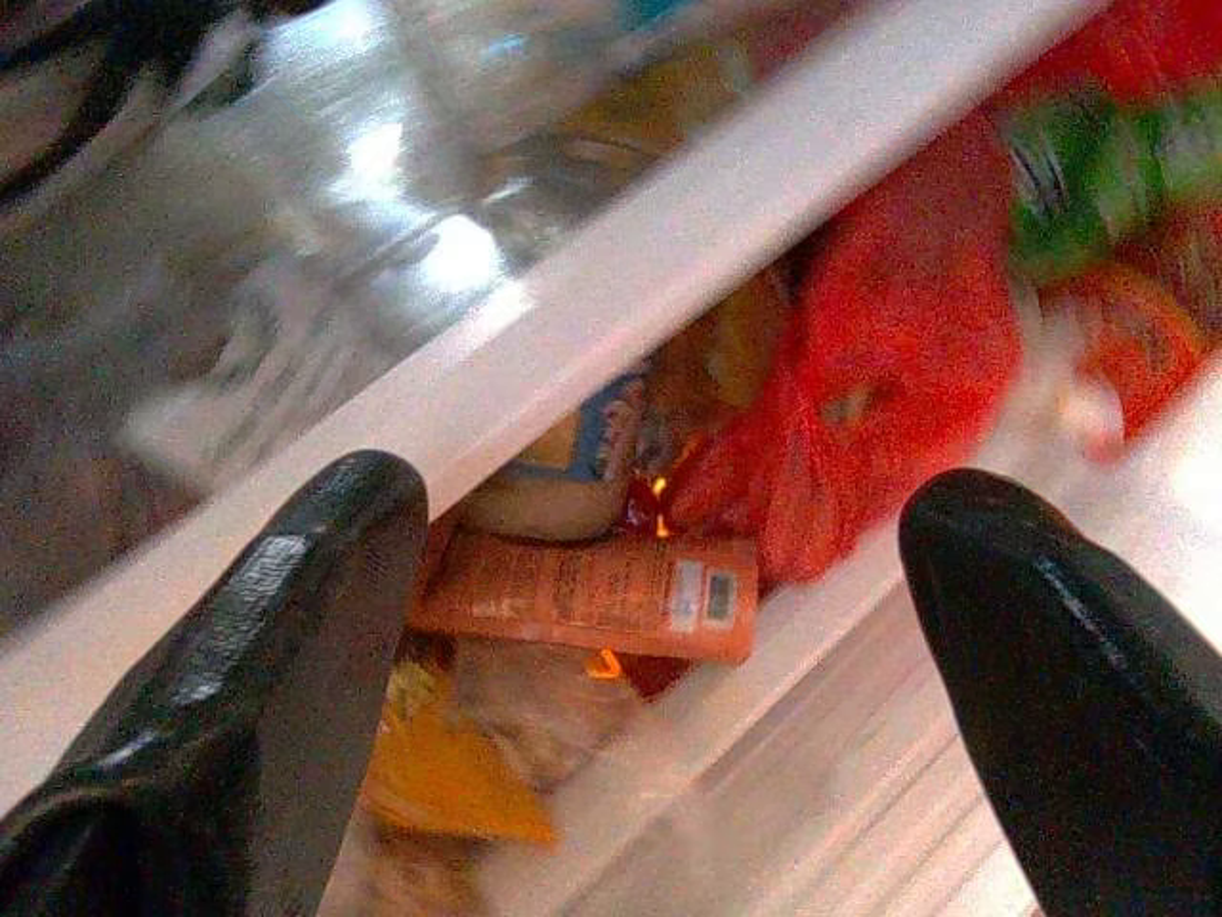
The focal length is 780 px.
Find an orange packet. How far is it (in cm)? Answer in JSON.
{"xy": [590, 595], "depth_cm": 28.3}
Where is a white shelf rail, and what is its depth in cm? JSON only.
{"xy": [631, 285], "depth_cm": 14.2}
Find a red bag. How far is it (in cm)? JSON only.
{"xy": [900, 383], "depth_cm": 26.8}
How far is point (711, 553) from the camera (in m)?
0.29
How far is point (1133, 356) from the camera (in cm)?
29.8
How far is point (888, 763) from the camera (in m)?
0.54
